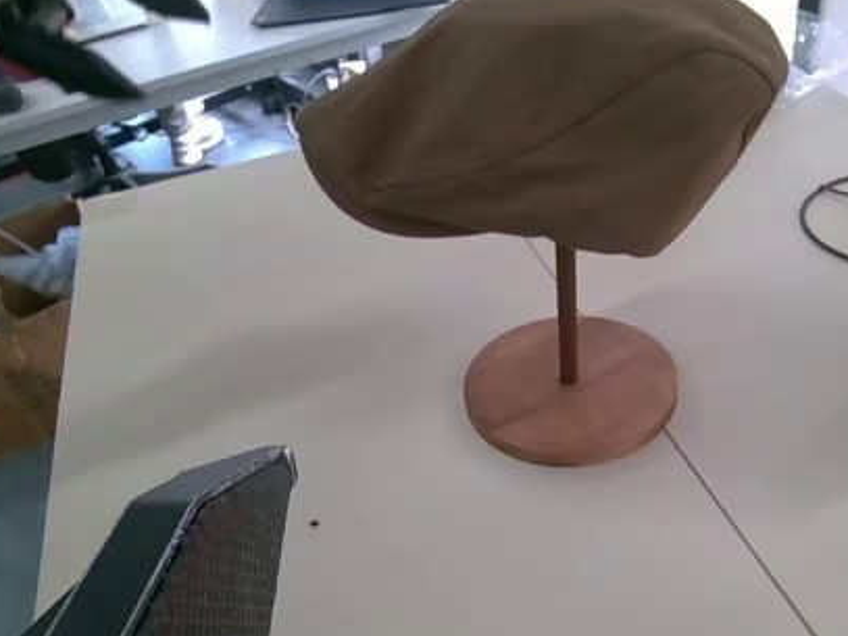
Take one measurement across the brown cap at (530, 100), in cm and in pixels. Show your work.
Physical size ≈ 20.1 cm
Edges: (346, 84), (759, 121)
Apparent size = √((759 - 346)² + (121 - 84)²) = 415 px
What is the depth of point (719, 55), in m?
0.366
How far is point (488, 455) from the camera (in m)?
0.522
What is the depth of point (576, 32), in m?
0.366
